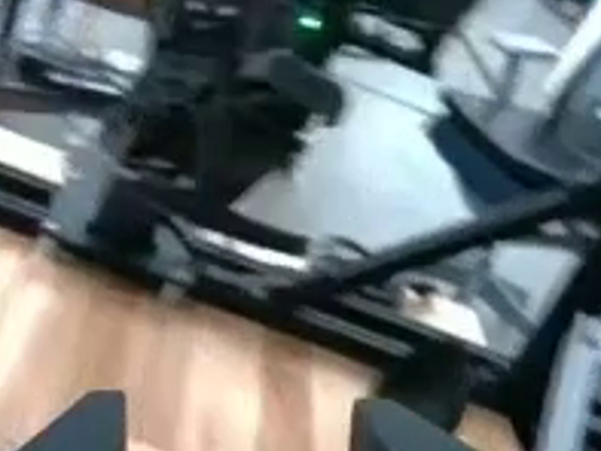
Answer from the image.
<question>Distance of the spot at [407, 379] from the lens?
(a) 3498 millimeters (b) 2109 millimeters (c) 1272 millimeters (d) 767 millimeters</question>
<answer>d</answer>
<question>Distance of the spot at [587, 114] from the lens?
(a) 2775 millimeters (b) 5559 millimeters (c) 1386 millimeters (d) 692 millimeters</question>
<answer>a</answer>
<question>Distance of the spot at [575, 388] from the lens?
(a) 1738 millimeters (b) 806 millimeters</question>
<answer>b</answer>
